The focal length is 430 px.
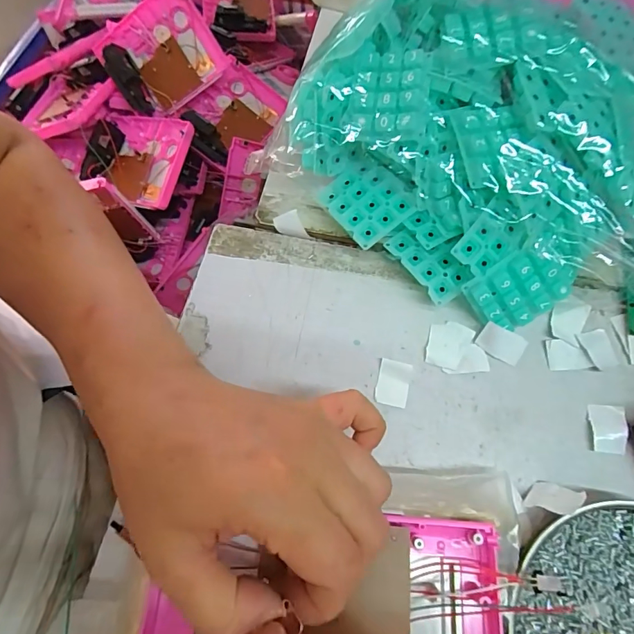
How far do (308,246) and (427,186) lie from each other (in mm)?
96

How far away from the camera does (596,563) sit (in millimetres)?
237

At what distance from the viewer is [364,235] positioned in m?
0.289

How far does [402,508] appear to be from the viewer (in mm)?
224

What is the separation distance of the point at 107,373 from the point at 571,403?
0.268m

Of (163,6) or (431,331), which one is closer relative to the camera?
(431,331)

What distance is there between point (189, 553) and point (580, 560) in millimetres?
206

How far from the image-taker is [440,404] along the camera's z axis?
0.914ft

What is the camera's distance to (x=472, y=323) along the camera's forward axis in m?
0.298

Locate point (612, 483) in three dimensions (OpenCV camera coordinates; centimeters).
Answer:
(17.3, 9.7, 25.6)

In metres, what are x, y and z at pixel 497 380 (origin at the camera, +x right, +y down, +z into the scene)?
(0.117, 0.040, 0.282)

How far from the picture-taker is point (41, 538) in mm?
280

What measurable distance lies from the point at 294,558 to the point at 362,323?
0.548 ft

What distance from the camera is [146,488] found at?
171 mm

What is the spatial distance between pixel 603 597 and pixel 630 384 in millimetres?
124

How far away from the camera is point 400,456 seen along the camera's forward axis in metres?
0.269

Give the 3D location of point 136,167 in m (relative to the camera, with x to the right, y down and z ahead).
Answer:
(-0.260, -0.218, 0.620)

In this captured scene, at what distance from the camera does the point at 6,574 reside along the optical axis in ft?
0.856

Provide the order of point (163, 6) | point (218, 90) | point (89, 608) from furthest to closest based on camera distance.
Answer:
point (218, 90)
point (163, 6)
point (89, 608)

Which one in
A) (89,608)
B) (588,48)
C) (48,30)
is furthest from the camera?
(48,30)

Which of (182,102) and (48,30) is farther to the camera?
(48,30)

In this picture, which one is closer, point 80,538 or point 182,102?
point 80,538

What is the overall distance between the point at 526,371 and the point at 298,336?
15.3 cm
